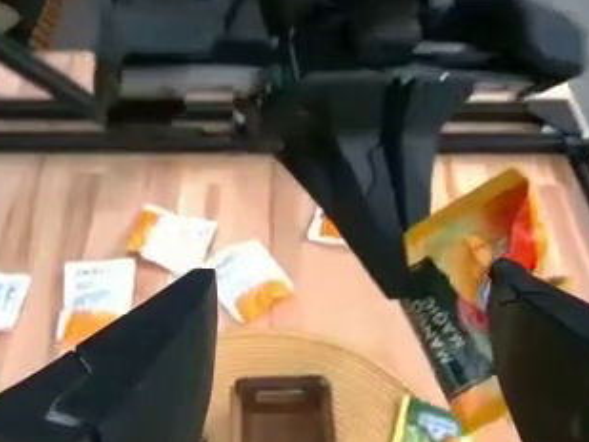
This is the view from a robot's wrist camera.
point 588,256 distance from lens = 24.9 inches.
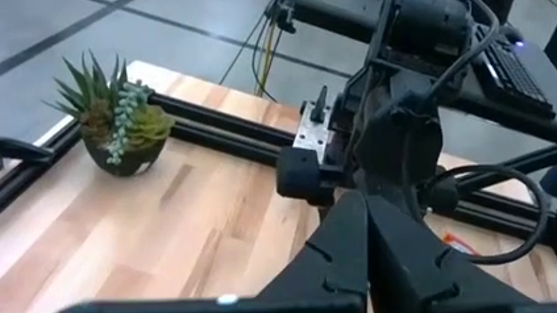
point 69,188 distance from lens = 21.5 inches.
